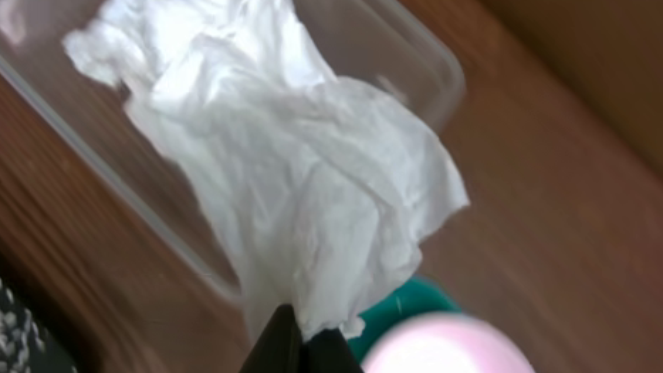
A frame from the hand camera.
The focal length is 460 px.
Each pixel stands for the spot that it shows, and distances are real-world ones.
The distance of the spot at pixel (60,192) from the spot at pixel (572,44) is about forty centimetres.
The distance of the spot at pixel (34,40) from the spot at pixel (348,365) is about thirty-six centimetres.
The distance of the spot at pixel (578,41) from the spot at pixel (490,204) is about fifteen centimetres.
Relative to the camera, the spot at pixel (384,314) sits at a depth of thirty-two centimetres.
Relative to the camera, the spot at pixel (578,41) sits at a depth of thirty-seven centimetres.
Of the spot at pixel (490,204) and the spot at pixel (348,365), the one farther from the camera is the spot at pixel (490,204).
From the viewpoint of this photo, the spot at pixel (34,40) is thirty-two centimetres away.
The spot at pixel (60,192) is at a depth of thirty centimetres.
